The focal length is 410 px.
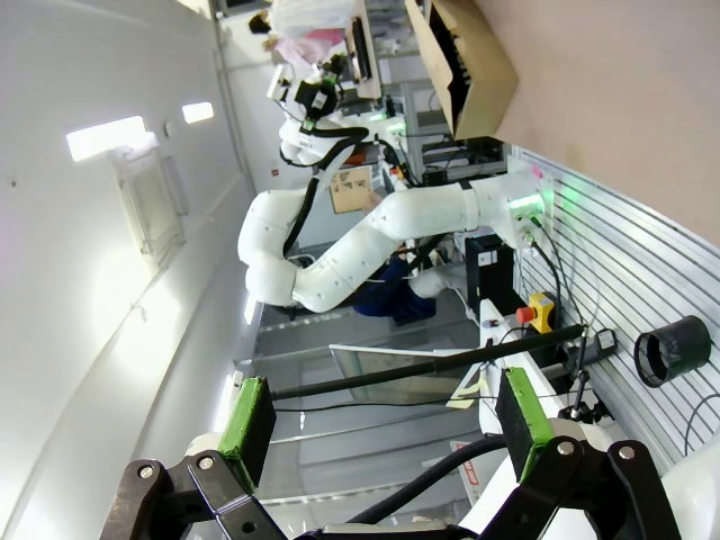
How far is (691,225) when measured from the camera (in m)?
0.312

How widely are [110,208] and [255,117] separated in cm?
417.9

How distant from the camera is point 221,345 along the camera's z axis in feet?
12.877

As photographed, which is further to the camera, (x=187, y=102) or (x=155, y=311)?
(x=187, y=102)

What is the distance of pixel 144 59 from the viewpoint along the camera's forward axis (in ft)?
9.695

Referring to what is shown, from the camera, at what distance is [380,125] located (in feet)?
7.526

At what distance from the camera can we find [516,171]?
0.936 metres

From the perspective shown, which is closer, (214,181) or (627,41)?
(627,41)

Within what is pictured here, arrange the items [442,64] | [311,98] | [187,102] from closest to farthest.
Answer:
[442,64], [311,98], [187,102]

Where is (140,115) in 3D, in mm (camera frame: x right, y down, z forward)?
(-1809, -1339, 2871)

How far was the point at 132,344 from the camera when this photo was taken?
235.9cm

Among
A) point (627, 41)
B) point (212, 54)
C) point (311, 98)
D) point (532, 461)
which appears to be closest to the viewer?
point (532, 461)

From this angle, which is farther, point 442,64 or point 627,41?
point 442,64

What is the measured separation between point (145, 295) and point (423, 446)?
242.8 cm

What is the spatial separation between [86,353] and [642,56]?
2460mm

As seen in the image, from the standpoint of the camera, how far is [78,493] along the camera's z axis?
1.487 metres

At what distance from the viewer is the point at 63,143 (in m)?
1.854

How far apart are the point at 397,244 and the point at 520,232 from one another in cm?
29.1

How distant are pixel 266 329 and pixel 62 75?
140.31 inches

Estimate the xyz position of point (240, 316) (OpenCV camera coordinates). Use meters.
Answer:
(-1.382, 0.450, 4.615)

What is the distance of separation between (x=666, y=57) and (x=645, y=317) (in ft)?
1.512

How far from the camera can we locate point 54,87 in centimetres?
173.3

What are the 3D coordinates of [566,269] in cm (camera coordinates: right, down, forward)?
(46.4, -1.9, 84.5)
